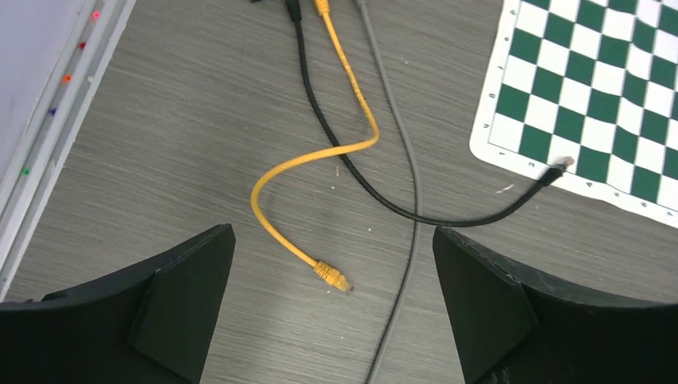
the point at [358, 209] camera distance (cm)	35
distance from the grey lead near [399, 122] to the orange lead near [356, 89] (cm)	6
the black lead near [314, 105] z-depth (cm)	35
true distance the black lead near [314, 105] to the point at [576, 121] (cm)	31
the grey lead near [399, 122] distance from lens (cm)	36
